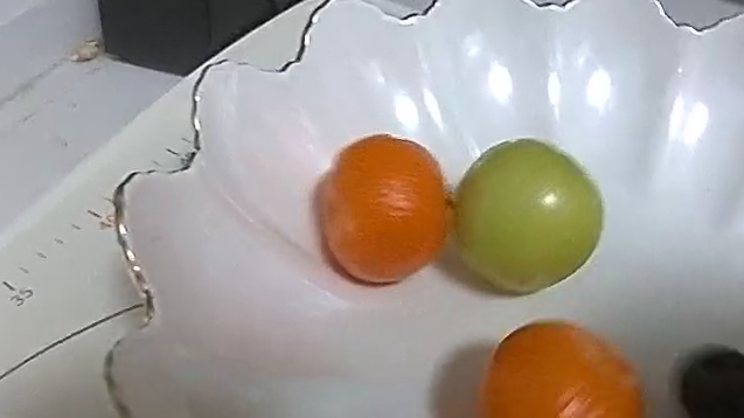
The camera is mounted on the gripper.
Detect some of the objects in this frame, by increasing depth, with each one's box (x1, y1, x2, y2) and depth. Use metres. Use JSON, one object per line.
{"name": "green fruit", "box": [454, 139, 603, 294], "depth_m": 0.215}
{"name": "orange fruit", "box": [315, 134, 451, 284], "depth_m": 0.223}

